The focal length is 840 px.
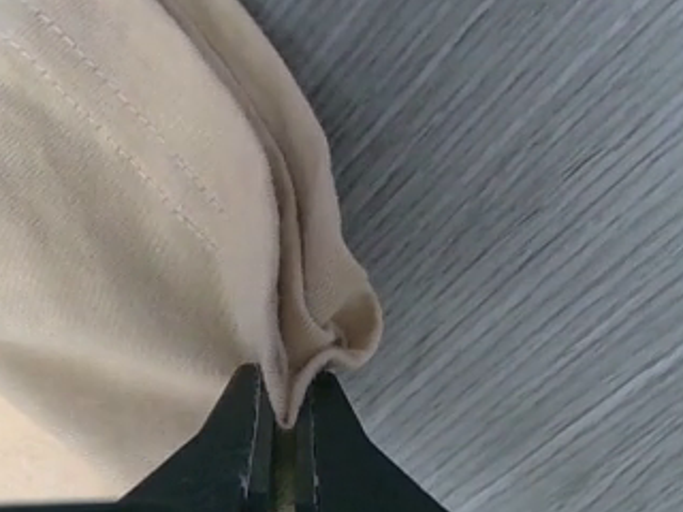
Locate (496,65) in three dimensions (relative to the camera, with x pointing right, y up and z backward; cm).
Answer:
(2.6, 3.2, -14.5)

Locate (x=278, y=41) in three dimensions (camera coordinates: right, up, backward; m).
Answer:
(-0.011, 0.039, -0.152)

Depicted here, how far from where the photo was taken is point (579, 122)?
0.14 meters

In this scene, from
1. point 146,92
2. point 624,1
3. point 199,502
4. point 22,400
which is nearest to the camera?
point 199,502

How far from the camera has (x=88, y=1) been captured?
15.5cm

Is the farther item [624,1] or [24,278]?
[24,278]

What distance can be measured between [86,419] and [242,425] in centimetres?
9.4

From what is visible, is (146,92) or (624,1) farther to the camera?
(146,92)

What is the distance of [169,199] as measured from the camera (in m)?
0.17

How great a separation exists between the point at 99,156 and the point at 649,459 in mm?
124

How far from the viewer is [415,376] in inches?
6.74

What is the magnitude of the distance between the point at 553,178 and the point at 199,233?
0.07 m

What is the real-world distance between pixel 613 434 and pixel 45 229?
122mm

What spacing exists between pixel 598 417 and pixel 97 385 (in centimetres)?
10.8

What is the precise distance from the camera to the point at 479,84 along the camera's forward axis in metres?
0.15

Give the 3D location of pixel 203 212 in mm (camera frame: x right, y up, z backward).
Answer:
(-27, 8, -163)

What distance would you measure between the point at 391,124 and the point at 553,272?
4.0 cm

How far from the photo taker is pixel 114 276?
17.3 cm

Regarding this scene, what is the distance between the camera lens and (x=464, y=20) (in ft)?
0.47

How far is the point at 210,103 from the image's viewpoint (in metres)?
0.15

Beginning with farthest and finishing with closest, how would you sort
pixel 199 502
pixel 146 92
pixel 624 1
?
pixel 146 92 > pixel 624 1 > pixel 199 502

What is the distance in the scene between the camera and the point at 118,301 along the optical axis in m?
0.17

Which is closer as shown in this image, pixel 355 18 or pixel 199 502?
pixel 199 502
